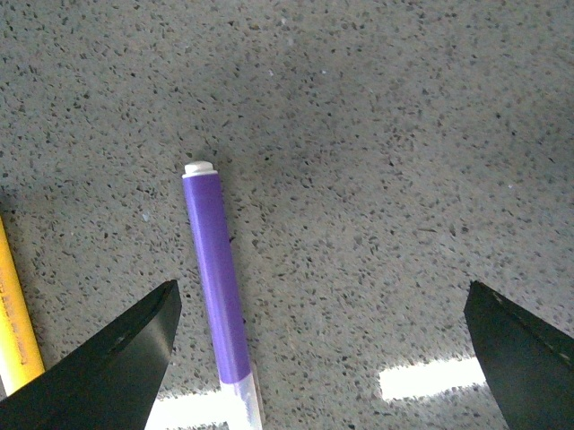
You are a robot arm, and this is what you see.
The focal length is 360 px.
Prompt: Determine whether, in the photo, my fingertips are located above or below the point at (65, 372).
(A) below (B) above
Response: B

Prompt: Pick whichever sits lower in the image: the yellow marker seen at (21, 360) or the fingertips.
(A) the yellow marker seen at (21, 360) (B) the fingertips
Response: A

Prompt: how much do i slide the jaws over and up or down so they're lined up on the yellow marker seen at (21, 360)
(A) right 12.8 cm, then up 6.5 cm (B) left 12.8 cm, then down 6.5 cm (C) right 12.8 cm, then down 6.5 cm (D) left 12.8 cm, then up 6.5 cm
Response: B

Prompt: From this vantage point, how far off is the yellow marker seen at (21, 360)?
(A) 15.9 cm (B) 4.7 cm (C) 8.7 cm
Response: A

